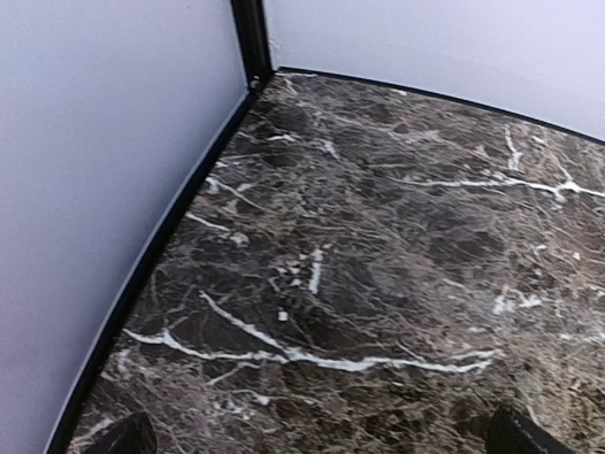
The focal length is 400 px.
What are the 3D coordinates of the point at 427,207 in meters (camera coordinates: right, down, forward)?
(0.110, -0.017, 0.336)

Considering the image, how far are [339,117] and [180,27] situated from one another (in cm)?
19.3

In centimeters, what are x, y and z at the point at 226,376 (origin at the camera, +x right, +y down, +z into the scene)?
(-5.5, 10.7, 26.7)

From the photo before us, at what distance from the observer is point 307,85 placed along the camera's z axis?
17.58 inches

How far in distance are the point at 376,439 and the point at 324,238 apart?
16.4cm

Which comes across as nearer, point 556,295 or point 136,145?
point 556,295

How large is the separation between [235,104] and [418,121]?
23.8cm

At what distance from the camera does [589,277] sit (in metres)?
0.280

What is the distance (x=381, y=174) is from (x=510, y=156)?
0.141 m

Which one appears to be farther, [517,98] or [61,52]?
[517,98]

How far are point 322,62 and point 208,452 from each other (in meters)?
0.449

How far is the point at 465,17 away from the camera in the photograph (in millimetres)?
359

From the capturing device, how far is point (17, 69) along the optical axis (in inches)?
7.74

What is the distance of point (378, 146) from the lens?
1.250 feet

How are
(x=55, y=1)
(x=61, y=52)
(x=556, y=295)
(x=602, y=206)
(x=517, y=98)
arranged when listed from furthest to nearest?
(x=517, y=98) > (x=602, y=206) > (x=556, y=295) > (x=61, y=52) > (x=55, y=1)

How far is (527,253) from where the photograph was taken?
30.1 centimetres

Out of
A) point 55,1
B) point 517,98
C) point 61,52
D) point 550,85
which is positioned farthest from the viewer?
point 517,98

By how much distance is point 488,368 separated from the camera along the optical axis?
25.2cm

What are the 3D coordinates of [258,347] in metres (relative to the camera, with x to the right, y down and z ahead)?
(-0.033, 0.088, 0.278)

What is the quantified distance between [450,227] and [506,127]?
6.39 inches

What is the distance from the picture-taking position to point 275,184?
364 millimetres

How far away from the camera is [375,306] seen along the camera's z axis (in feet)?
0.949

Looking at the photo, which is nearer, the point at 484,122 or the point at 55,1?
the point at 55,1
